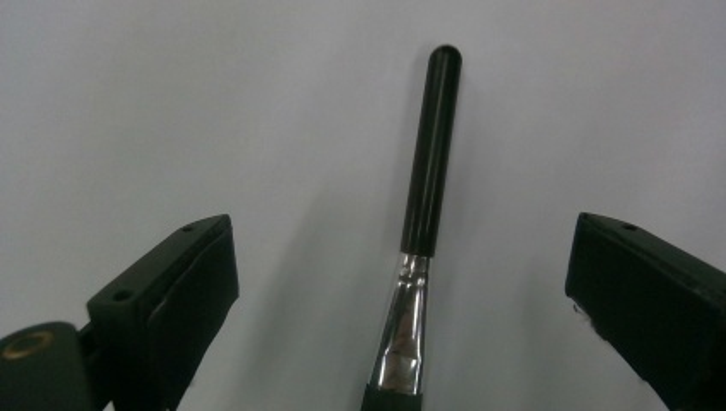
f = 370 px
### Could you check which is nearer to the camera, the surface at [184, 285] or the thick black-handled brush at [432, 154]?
the surface at [184, 285]

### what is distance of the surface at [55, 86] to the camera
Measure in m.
roughly 0.14 m

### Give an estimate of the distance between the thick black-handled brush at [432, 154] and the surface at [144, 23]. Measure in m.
roughly 0.12 m

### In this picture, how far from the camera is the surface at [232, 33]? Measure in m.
roughly 0.14 m

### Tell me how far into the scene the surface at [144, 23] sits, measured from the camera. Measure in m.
roughly 0.14 m

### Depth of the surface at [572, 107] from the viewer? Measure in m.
roughly 0.14 m

